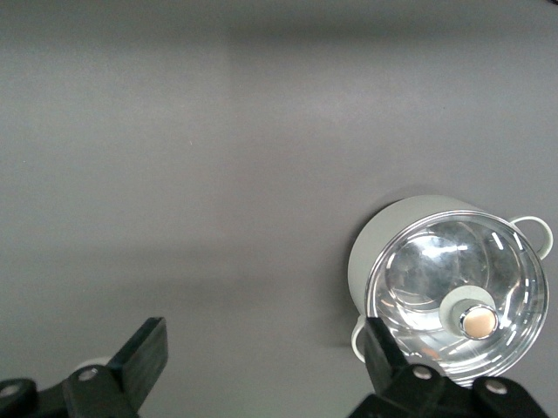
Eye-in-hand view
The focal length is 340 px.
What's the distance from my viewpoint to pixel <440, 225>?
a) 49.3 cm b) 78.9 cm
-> a) 49.3 cm
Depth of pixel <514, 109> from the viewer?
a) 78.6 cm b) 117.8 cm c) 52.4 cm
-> c) 52.4 cm
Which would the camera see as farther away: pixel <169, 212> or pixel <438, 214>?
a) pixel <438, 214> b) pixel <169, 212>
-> b) pixel <169, 212>
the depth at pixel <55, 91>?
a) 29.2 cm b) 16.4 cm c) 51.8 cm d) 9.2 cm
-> c) 51.8 cm
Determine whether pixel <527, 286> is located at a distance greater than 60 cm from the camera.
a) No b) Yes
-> a) No
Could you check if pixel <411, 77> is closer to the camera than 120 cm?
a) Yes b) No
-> a) Yes
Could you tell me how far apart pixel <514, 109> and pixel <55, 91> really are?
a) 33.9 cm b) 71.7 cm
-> b) 71.7 cm
